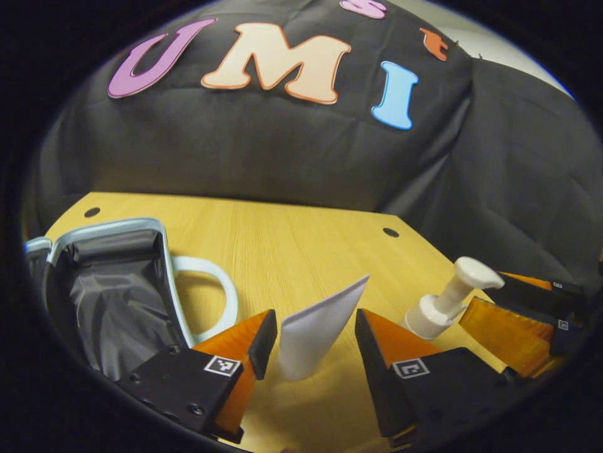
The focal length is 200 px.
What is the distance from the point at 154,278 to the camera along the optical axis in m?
0.220

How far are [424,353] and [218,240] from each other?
359mm

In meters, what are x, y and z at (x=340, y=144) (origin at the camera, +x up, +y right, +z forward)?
(0.249, 0.100, 0.488)

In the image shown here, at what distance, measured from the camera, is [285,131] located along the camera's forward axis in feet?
1.445

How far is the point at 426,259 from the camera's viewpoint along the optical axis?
445mm

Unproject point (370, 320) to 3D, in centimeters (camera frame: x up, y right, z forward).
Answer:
(-7.1, 4.4, 11.4)

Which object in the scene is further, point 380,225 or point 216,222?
point 380,225

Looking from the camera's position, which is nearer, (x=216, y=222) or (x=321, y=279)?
(x=321, y=279)

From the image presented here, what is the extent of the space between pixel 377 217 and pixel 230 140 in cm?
51.4

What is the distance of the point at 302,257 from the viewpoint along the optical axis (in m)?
0.358

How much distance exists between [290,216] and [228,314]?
346mm

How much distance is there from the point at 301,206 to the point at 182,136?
0.397 m

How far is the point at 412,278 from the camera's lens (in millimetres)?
359

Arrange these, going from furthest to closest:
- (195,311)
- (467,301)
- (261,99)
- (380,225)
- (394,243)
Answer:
(380,225)
(394,243)
(261,99)
(467,301)
(195,311)

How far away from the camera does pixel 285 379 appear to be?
0.146 meters

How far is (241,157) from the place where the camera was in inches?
17.97

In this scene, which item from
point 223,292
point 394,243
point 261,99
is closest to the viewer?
point 223,292

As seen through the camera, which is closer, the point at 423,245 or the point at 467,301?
the point at 467,301

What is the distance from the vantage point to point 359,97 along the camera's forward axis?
41.7 cm

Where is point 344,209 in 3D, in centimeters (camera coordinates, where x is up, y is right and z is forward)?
(5.9, 13.3, 61.3)

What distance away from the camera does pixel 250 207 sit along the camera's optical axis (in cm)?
50.3

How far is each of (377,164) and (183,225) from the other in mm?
535

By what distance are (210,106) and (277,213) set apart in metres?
0.357
